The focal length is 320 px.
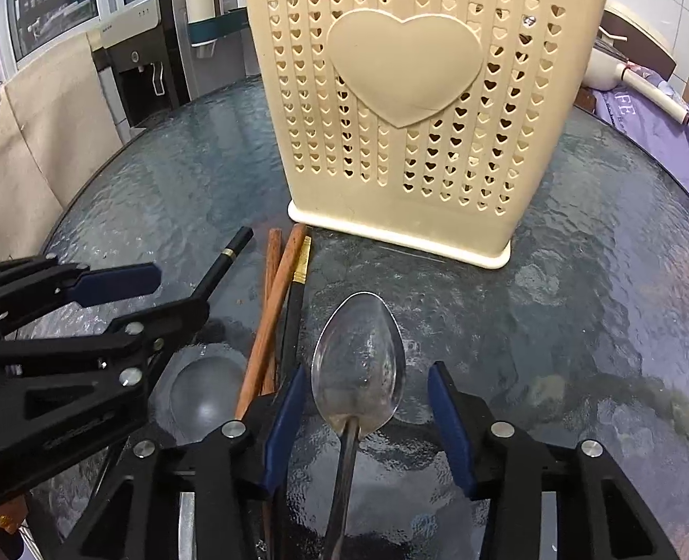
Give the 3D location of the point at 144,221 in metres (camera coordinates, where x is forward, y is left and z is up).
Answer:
(0.206, 0.155, 0.045)

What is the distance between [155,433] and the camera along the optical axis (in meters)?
0.113

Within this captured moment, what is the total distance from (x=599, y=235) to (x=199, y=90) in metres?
0.913

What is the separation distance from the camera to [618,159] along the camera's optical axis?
0.255m

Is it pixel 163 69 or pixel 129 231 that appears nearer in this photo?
pixel 129 231

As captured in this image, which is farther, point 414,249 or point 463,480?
point 414,249

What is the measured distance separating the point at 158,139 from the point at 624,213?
0.496 metres

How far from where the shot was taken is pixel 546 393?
0.116 meters

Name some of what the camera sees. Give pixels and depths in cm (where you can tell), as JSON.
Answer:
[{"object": "metal spoon", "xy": [359, 362], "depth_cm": 11.6}, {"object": "brown chopsticks", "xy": [272, 314], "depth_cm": 13.4}, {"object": "glass lid-like dome", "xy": [207, 398]}]

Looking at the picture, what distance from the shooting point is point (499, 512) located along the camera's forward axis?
0.044 meters

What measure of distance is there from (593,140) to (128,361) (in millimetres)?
481

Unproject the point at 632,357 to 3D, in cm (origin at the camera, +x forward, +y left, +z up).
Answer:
(11.8, -16.0, -4.3)

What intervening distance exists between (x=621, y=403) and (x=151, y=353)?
0.214 metres

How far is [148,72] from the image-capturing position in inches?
24.06

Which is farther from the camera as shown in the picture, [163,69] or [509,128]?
[163,69]

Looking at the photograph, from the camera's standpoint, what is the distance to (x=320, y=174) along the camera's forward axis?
15.7cm

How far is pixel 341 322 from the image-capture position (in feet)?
0.417

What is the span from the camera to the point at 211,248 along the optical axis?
182 mm
